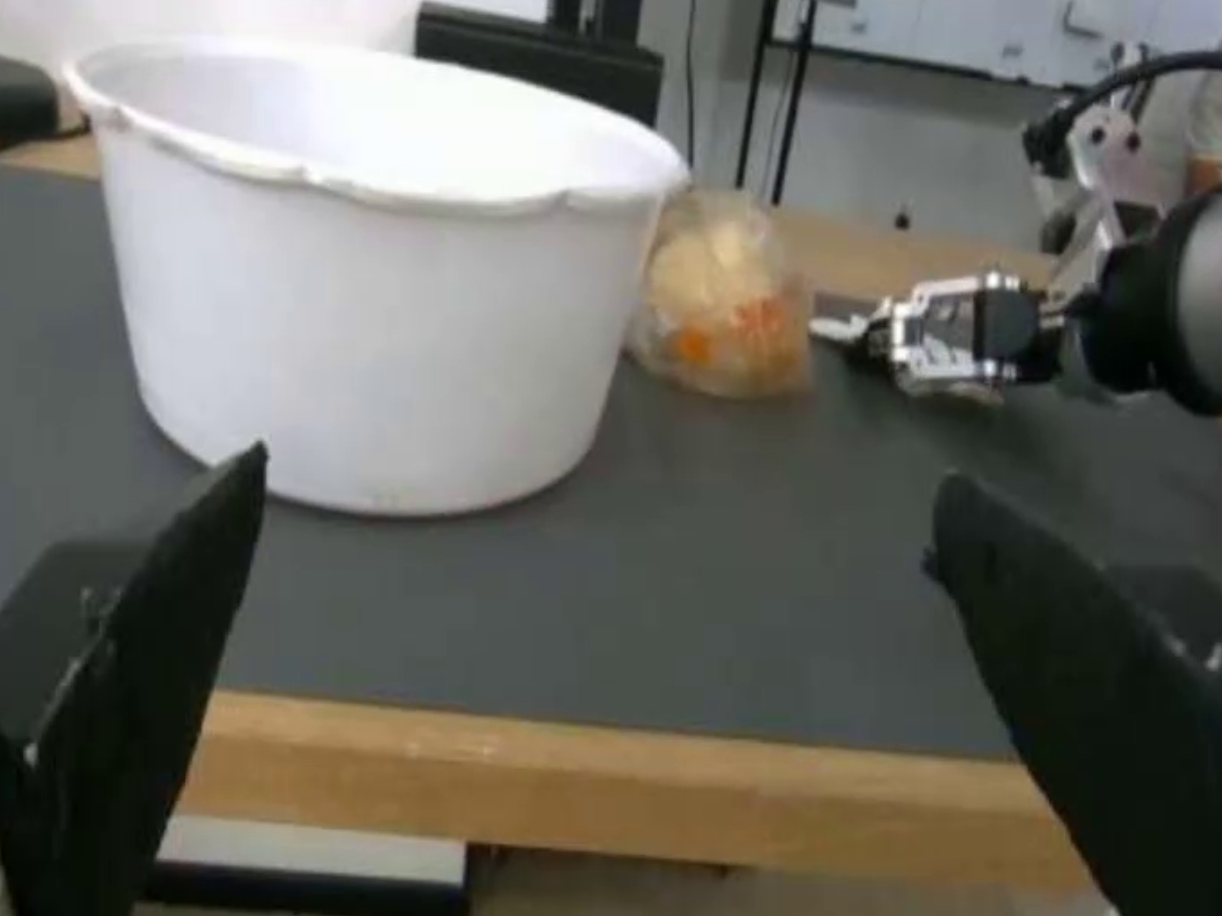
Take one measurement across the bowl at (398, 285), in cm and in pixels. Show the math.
Real size ≈ 18.2 cm
Edge pixels: (111, 250), (633, 315)
Size in pixels = √((633 − 111)² + (315 − 250)²) = 526 px
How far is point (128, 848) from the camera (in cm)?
9.3
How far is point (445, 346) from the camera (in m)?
0.270
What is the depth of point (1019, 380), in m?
0.427
